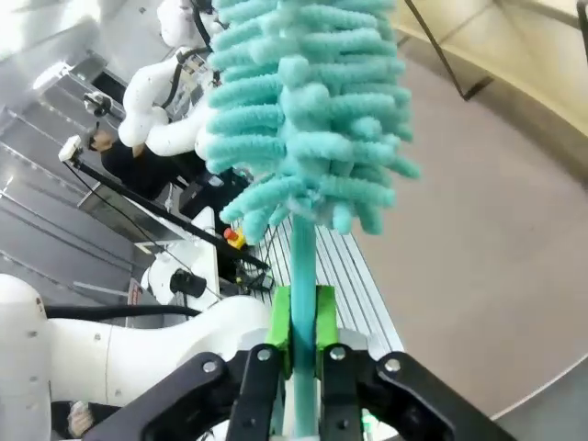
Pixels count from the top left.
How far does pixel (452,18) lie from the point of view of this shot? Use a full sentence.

The depth of pixel (452,18) is 22 in.

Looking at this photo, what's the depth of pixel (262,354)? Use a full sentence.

The depth at pixel (262,354) is 4 in.

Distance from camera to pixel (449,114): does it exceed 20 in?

yes

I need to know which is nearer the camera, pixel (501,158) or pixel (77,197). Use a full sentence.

Between pixel (77,197) and pixel (501,158), the nearer to the camera turns out to be pixel (501,158).

